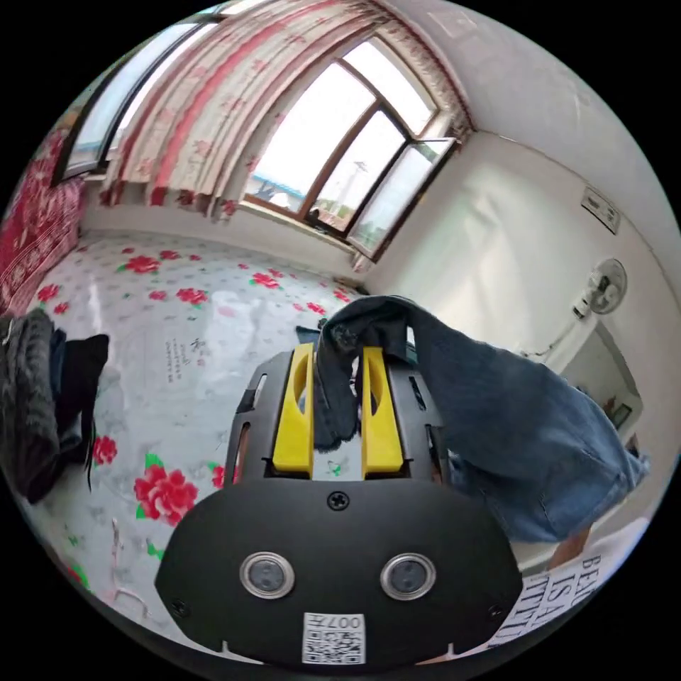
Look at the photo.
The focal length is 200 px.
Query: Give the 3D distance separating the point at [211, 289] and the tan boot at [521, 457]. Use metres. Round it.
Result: Not in view.
